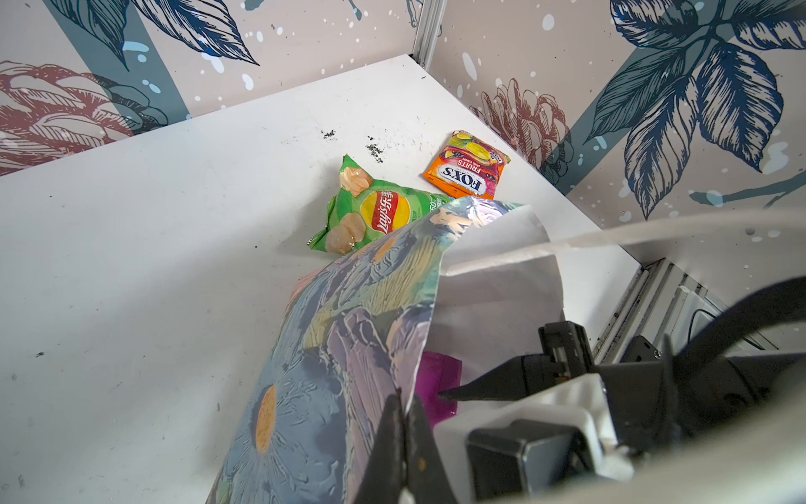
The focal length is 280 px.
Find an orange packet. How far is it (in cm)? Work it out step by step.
Location: (466, 170)
Edges: (440, 153), (496, 186)
Size in the image = √((496 - 440)² + (186 - 153)²) = 65 px
Actual size ≈ 12.4 cm
Distance from the camera = focal length × actual size / size in the image = 280 × 12.4 / 65 = 53.4 cm
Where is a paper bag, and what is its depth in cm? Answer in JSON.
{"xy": [362, 316], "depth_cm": 12.7}
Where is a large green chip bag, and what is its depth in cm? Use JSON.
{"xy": [373, 207], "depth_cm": 41.0}
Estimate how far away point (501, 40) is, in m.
0.607
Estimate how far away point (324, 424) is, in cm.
11.9
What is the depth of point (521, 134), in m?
0.681
